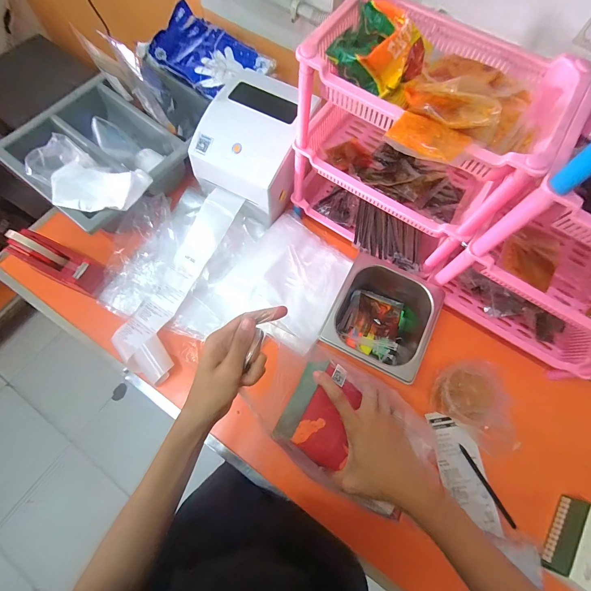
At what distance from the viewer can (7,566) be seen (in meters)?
1.187

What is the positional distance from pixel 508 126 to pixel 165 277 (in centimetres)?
56.4

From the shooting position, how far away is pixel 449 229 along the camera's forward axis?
44.7 cm

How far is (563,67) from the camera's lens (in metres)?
0.375

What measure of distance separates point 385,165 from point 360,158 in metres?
0.050

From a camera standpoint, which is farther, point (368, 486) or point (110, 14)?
point (110, 14)

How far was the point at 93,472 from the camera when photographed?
1.359 meters

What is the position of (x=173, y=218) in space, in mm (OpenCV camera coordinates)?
(-238, -150, 607)

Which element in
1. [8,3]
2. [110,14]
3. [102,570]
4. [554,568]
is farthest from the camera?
[8,3]

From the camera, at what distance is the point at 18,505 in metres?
1.210

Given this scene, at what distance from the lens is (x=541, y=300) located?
17.13 inches

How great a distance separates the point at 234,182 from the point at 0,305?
53.28 inches

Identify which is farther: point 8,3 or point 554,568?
point 8,3

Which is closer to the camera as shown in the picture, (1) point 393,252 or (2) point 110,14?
(1) point 393,252

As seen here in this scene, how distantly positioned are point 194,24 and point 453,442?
1000 mm

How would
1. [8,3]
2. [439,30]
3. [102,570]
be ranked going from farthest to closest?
[8,3] → [439,30] → [102,570]

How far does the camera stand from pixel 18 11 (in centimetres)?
126.4

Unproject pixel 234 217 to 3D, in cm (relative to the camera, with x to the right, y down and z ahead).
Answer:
(-11.7, -14.9, 59.2)

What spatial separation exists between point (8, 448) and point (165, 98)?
1591 mm

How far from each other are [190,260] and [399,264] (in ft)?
1.254

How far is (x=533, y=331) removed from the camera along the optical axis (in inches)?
23.51

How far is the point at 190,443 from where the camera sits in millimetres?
300

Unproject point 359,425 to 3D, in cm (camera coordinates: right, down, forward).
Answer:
(7.4, 14.9, 35.6)
